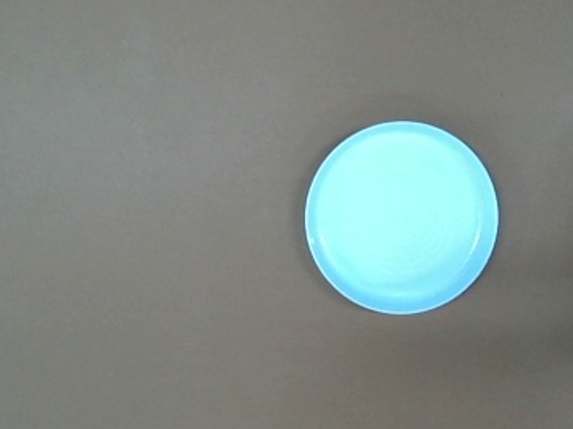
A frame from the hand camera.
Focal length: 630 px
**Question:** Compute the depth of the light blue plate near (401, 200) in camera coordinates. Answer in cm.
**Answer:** 61.5 centimeters.

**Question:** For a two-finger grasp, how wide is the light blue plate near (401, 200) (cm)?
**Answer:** 18.6 centimeters.

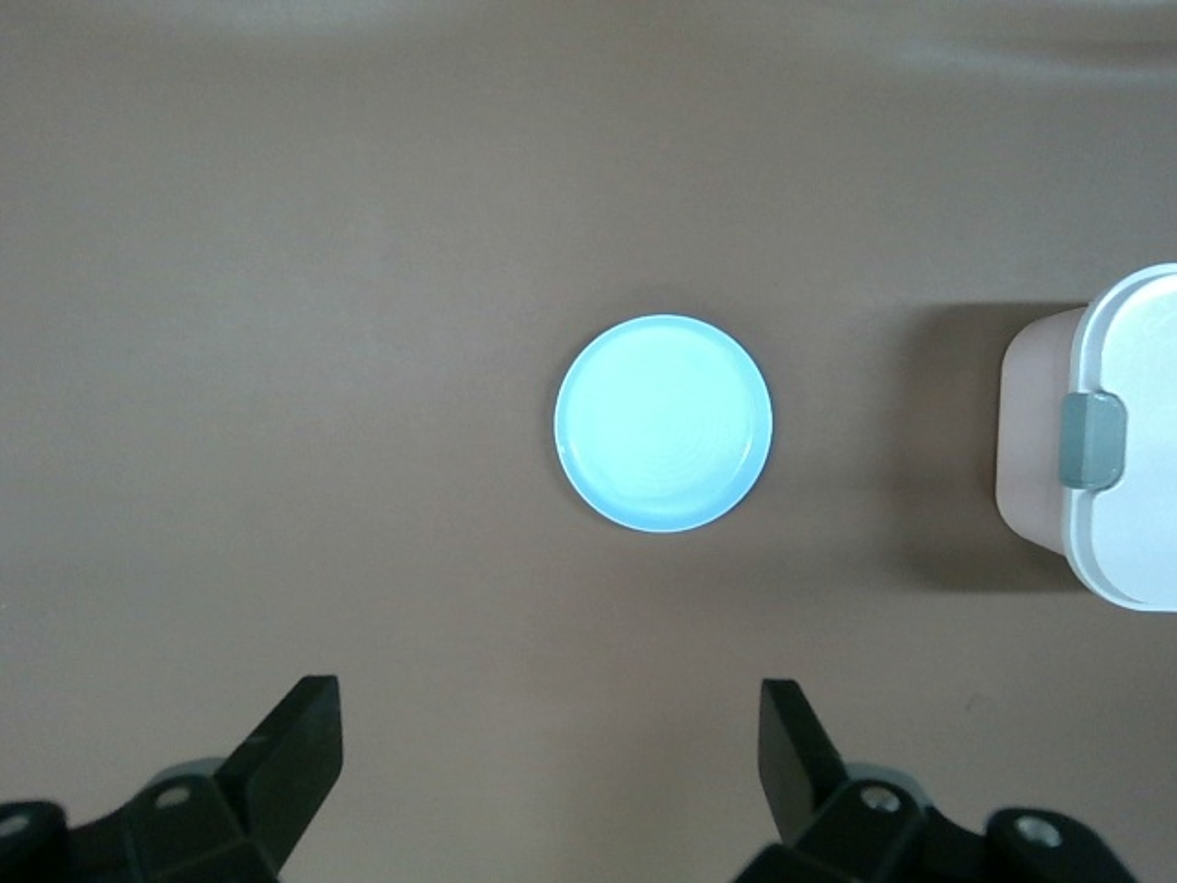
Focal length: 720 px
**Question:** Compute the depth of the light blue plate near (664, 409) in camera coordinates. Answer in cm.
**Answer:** 62.2 centimeters.

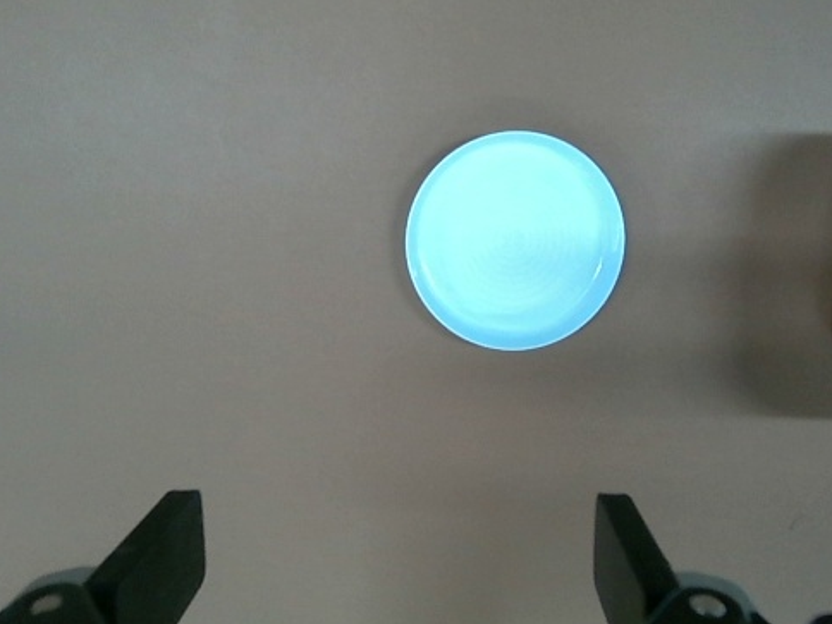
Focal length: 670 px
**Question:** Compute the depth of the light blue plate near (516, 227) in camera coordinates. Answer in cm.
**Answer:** 57.5 centimeters.

